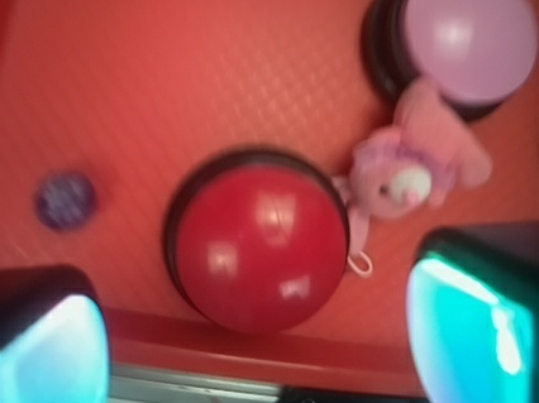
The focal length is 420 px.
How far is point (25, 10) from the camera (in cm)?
19.2
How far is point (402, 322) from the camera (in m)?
0.209
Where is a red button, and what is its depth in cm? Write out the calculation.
Position in the image: (258, 244)
Edges: (256, 148), (256, 332)
Size in pixels = 332 - 148 = 184 px
Physical size: about 7.5 cm
Distance from the camera = focal length * physical size / size in pixels = 420 * 7.5 / 184 = 17.1 cm
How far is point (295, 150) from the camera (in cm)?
20.6
